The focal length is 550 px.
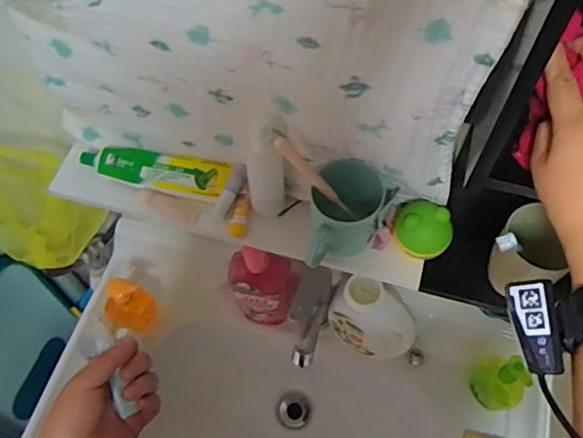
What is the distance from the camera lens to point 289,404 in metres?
1.047

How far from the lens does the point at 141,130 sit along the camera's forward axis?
712 mm

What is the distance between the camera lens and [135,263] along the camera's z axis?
1026 mm

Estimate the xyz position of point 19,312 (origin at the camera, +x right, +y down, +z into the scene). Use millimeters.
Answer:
(-623, 213, 1250)

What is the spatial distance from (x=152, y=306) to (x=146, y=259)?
0.095m

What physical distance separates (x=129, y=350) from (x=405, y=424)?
0.629 meters

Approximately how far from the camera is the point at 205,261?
3.306ft

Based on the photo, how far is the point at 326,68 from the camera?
0.487 meters

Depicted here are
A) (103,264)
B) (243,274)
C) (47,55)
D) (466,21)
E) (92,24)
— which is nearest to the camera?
(466,21)

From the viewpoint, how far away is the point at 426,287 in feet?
2.162

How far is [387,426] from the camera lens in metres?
0.960

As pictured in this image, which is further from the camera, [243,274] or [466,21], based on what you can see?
[243,274]

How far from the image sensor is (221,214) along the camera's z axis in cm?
68.7

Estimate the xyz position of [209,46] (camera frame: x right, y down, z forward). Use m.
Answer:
(-0.079, -0.165, 0.524)

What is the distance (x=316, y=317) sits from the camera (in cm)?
88.1

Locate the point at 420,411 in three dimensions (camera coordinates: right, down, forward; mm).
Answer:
(224, 333, 946)

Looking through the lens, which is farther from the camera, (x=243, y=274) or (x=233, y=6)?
(x=243, y=274)

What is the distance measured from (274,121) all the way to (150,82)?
0.154 m

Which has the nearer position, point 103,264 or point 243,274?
point 243,274

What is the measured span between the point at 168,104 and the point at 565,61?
1.368 feet

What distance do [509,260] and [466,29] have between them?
29.3 cm

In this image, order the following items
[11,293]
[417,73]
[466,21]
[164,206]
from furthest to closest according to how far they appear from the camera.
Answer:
[11,293] > [164,206] > [417,73] > [466,21]

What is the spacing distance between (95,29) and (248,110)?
0.175m
